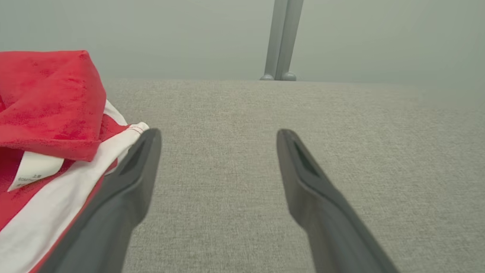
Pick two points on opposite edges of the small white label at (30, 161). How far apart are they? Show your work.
Physical size ≈ 2.2 cm
Opposite edges: (26, 151), (38, 180)
Size in pixels = √((38 − 26)² + (180 − 151)²) = 31 px
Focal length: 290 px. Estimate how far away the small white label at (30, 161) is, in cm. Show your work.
Depth = focal length × physical size ÷ size in pixels = 290 × 2.2 ÷ 31 = 20.6 cm
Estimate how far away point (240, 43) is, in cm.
73.8
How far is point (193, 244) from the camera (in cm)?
20.7
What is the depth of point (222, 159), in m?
0.28
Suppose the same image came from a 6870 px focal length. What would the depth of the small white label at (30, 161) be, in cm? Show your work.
Depth = focal length × physical size ÷ size in pixels = 6870 × 2.2 ÷ 31 = 487.5 cm
